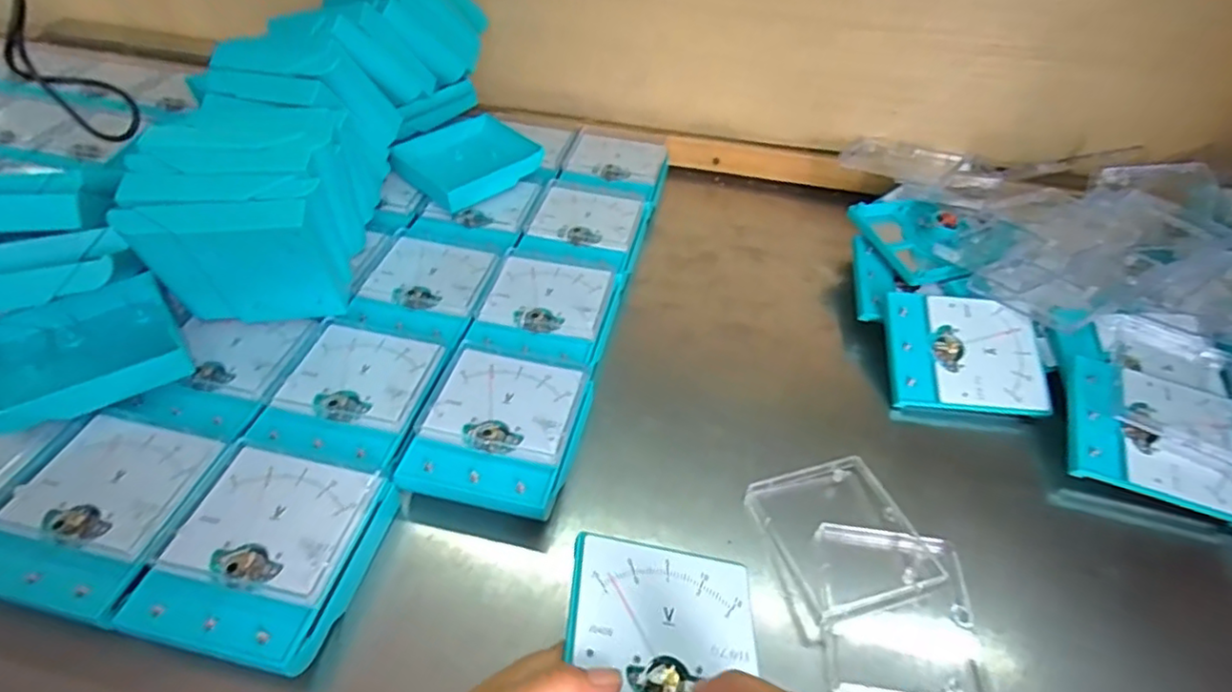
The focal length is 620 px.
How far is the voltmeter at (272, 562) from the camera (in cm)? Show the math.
Endpoints: (111, 625), (392, 484)
Physical size ≈ 18.2 cm
Size in pixels = sqrt((392 - 111)^2 + (625 - 484)^2) = 314 px
Distance from the camera = focal length * physical size / size in pixels = 620 * 18.2 / 314 = 35.9 cm
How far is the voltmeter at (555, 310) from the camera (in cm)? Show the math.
Endpoints: (486, 294), (614, 320)
Physical size ≈ 10.5 cm
Size in pixels = sqrt((614 - 486)^2 + (320 - 294)^2) = 131 px
Distance from the camera = focal length * physical size / size in pixels = 620 * 10.5 / 131 = 49.7 cm
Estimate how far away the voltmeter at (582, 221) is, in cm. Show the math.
Endpoints: (534, 212), (642, 238)
Physical size ≈ 10.5 cm
Size in pixels = sqrt((642 - 534)^2 + (238 - 212)^2) = 111 px
Distance from the camera = focal length * physical size / size in pixels = 620 * 10.5 / 111 = 58.6 cm
